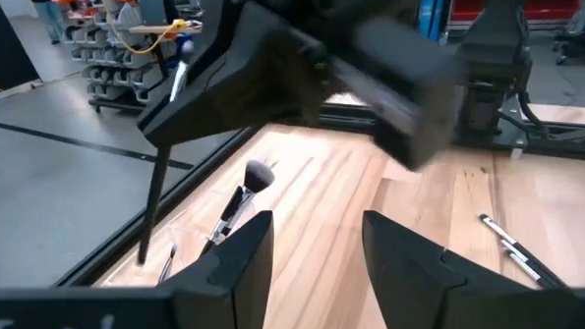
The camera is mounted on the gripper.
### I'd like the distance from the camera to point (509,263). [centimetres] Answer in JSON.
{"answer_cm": 30.6}

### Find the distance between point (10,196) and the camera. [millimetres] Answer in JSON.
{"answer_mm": 2000}

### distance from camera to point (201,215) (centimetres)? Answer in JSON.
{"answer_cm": 41.0}

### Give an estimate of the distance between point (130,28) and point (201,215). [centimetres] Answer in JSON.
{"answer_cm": 241.4}

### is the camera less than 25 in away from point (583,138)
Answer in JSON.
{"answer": true}

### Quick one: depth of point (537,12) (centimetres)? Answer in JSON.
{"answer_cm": 329.3}

